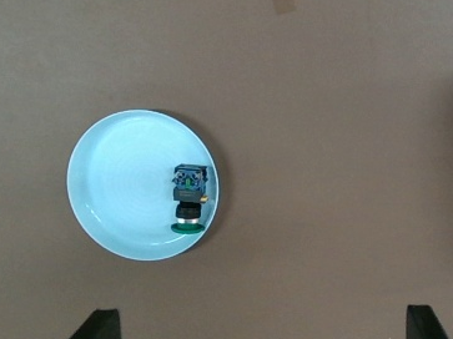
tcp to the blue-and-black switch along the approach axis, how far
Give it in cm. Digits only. 39.6
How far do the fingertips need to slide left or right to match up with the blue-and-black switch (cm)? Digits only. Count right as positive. -11.5
